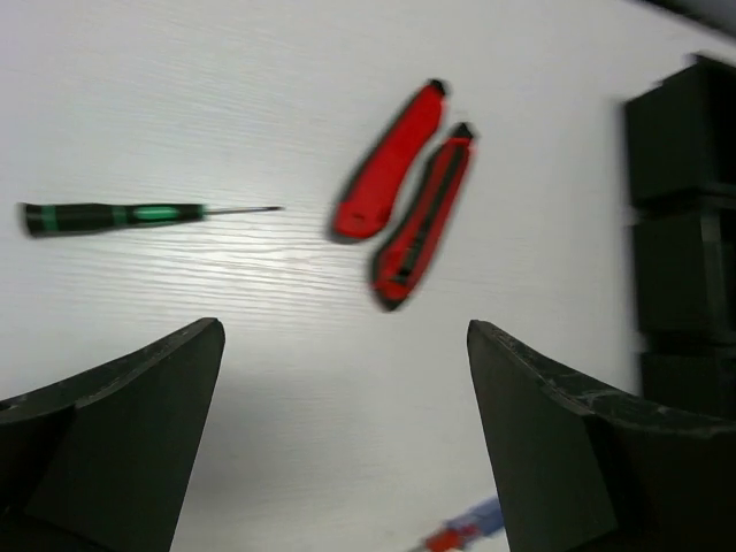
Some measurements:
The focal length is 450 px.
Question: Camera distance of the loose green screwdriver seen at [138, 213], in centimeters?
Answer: Approximately 26.7 centimeters

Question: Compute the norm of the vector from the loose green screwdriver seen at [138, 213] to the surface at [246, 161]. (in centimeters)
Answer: Approximately 7.8 centimeters

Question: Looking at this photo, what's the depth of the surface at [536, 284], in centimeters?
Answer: Approximately 38.4 centimeters

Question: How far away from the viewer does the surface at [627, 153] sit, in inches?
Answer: Approximately 17.1 inches

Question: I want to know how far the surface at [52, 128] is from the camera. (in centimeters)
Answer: Approximately 26.6 centimeters

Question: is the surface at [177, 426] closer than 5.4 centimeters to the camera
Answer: No

